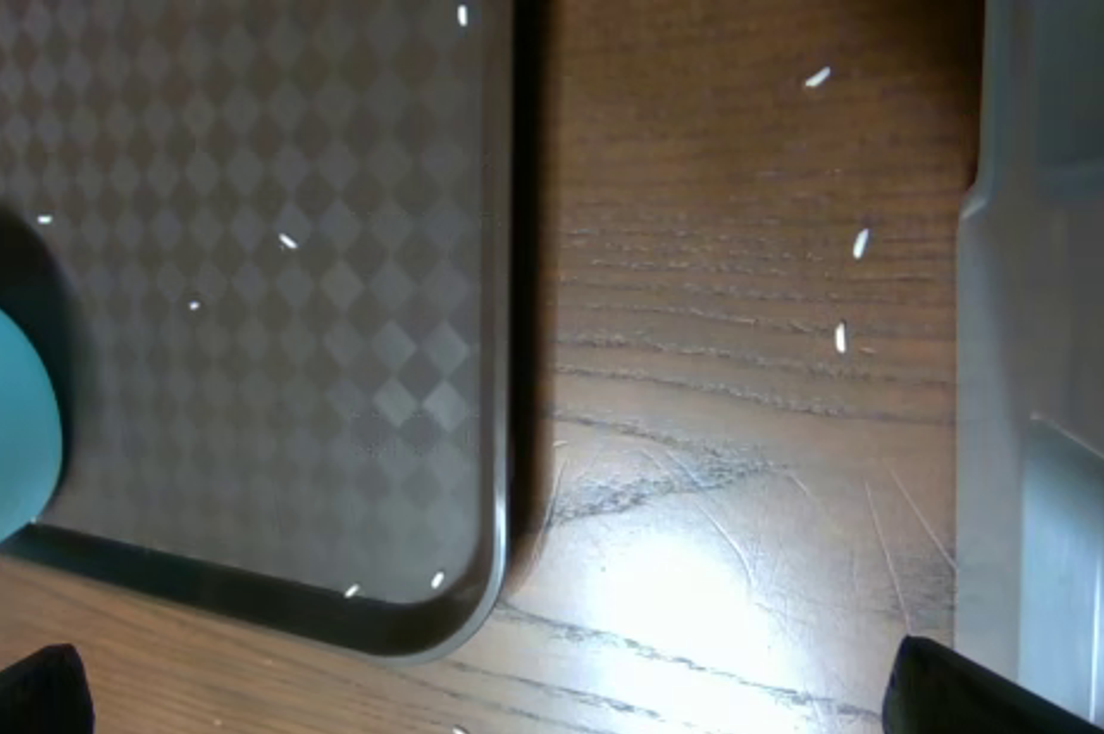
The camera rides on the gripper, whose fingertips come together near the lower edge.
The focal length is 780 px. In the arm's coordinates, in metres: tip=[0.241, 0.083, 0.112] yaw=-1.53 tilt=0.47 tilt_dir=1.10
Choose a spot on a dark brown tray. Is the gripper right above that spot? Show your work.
Dark brown tray: at (201, 175)
Spot straight below the gripper: (686, 467)
Offset right in the picture: about -0.159 m
Offset up in the picture: about 0.083 m
Picture right, in the arm's axes = (cos(yaw), sin(yaw)) = (cos(-1.53), sin(-1.53)) = (0.041, -0.999)
Picture up, in the arm's axes = (-sin(yaw), cos(yaw)) = (0.999, 0.041)
Move = offset right * picture right + offset up * picture up = -0.159 * (0.041, -0.999) + 0.083 * (0.999, 0.041) = (0.076, 0.162) m
Goal = tip + move = (0.241, 0.083) + (0.076, 0.162) = (0.317, 0.245) m
Distance to move = sqrt(0.076^2 + 0.162^2) = 0.179 m
Lined up (within 0.02 m)? 0.179 >= 0.02, so no
